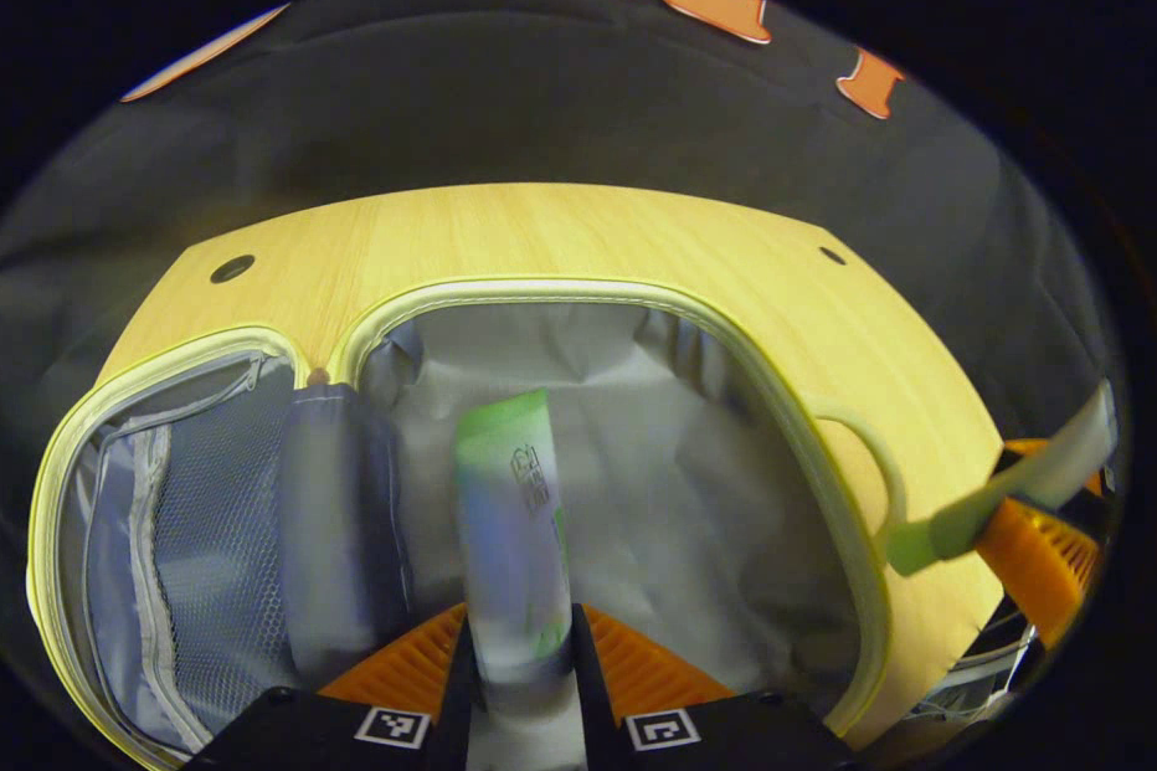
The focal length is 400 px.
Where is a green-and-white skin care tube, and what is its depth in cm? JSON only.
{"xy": [509, 494], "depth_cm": 12.0}
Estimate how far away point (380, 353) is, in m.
0.209
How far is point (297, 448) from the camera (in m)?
0.146
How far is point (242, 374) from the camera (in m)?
0.222
